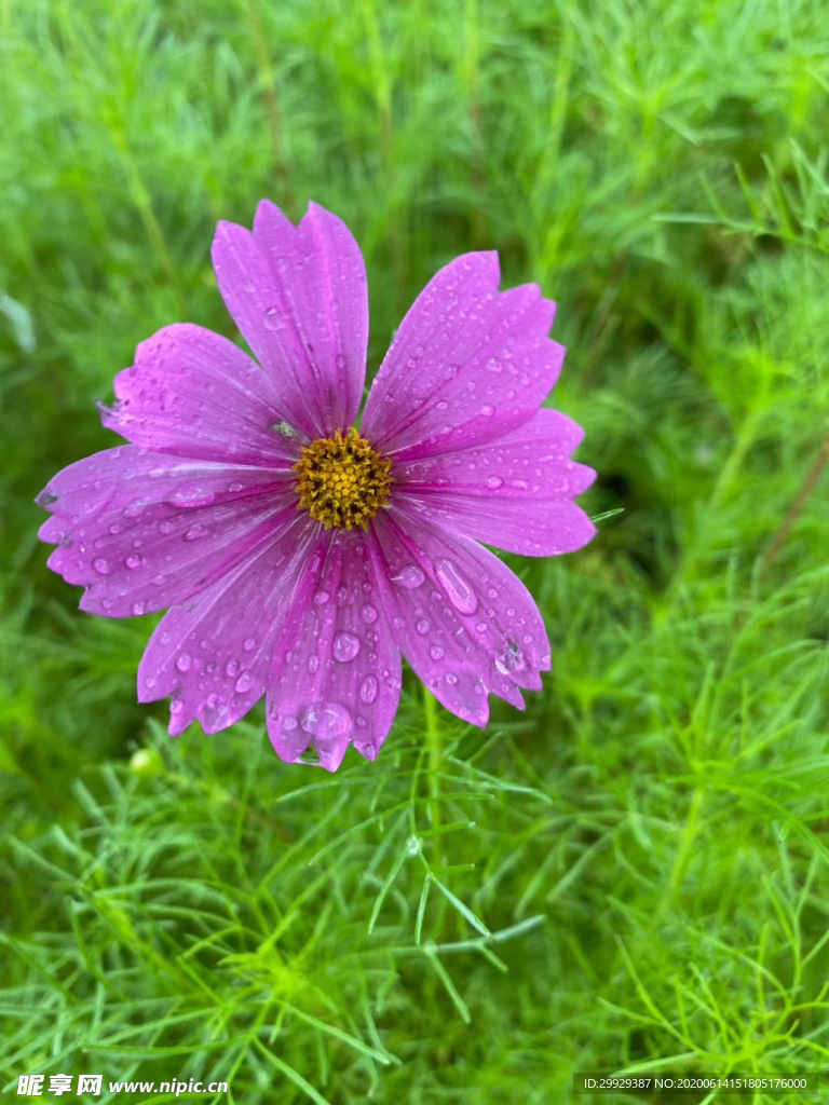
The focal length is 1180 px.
For this image, determine the depth of the flower stem seen at [432, 753].
Answer: 166 mm
depth from camera for pixel [309, 508]
Answer: 161 mm
What distance separates the cosmos flower seen at [329, 496] from the camera?
Answer: 158 mm
Range to the pink petal seen at [157, 524]?
Answer: 150 mm
Estimate depth: the flower center disc.
Answer: 158 mm
Camera-to-pixel [383, 594] range?
Answer: 155 mm
Pixel [440, 591] is how far from the camera?
Answer: 153 mm
